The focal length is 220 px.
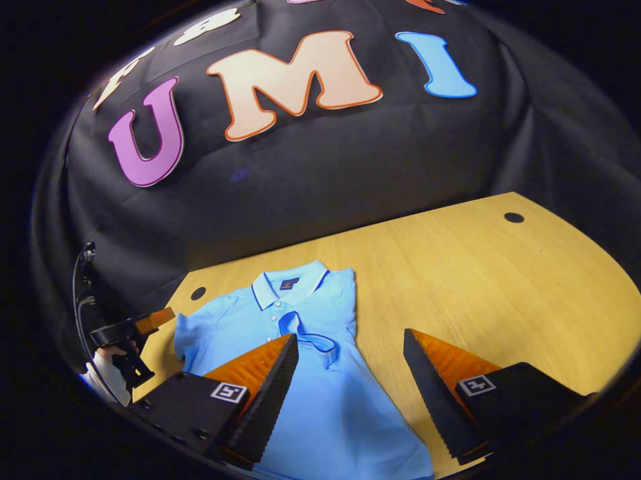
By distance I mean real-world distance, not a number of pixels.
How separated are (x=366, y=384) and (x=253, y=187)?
0.487m

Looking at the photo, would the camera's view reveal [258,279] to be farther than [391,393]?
Yes

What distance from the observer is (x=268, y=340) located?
31.0 cm

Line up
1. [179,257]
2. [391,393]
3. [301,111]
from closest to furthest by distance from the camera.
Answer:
1. [391,393]
2. [301,111]
3. [179,257]

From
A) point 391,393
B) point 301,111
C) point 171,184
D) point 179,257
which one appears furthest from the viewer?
point 179,257

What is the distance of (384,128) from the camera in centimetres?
41.4

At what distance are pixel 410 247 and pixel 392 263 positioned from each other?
0.065 m

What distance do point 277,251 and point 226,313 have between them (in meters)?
0.236

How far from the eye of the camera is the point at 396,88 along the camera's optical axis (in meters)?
0.360

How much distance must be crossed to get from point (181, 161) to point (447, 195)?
2.318 feet

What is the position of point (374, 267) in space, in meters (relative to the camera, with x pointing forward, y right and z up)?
(0.400, 0.104, -0.061)

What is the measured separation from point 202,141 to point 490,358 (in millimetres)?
697

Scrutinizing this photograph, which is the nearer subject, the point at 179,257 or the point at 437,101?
the point at 437,101

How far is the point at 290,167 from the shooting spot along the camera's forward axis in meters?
0.458

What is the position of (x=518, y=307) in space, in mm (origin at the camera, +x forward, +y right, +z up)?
(198, 288, -113)

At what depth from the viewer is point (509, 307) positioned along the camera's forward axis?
207mm

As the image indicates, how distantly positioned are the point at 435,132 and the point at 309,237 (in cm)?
45.2

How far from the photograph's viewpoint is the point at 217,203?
0.490 meters

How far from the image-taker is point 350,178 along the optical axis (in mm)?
477

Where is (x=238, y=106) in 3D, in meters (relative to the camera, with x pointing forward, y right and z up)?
(0.364, -0.199, 0.338)

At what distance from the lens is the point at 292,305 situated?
0.376 meters

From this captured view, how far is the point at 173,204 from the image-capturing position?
470 mm

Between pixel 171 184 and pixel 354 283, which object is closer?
pixel 354 283
